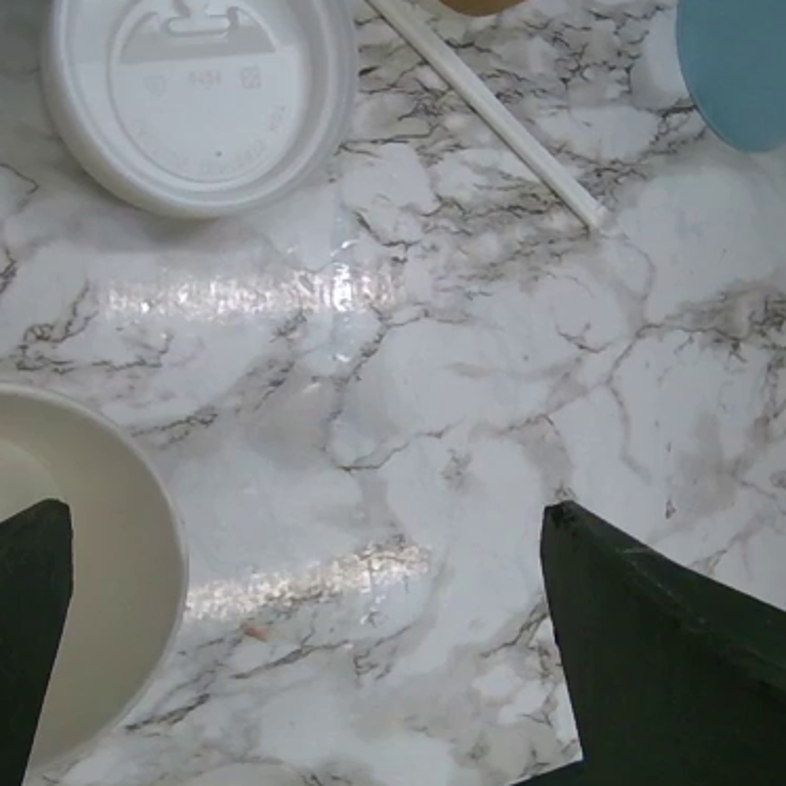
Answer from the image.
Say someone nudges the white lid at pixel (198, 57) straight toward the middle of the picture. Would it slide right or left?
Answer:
right
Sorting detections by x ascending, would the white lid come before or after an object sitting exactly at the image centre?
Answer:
before
